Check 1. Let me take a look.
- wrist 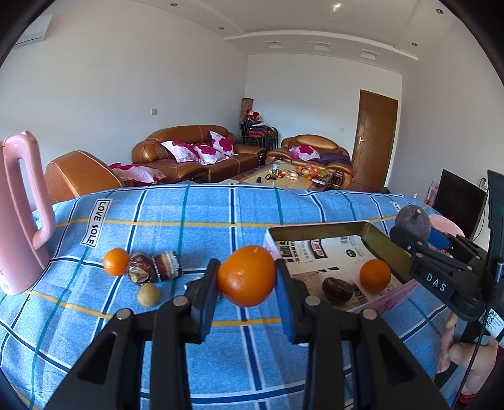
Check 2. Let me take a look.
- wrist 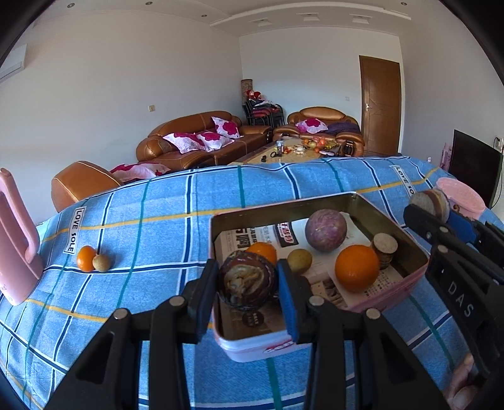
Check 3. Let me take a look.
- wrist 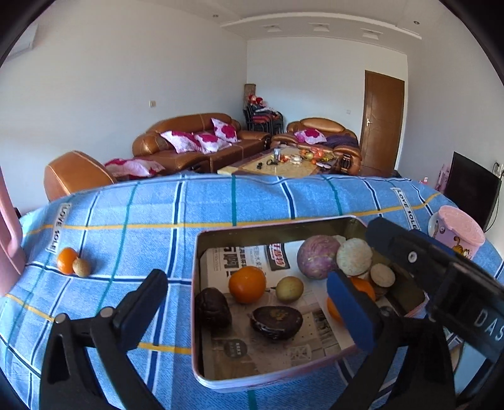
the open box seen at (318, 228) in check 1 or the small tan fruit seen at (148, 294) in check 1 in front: the small tan fruit
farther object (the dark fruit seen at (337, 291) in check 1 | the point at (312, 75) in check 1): the point at (312, 75) in check 1
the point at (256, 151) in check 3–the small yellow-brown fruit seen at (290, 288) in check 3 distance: 2.99 meters
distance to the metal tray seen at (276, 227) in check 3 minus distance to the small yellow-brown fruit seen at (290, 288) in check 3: 0.05 meters
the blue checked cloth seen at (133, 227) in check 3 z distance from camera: 0.24 meters
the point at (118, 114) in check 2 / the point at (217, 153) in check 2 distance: 1.41 meters
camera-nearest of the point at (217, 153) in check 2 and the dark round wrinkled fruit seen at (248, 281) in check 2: the dark round wrinkled fruit seen at (248, 281) in check 2
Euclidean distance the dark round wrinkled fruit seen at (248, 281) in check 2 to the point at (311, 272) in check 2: 0.12 meters
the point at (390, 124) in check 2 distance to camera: 2.89 meters
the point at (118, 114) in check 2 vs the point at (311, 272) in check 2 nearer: the point at (311, 272) in check 2
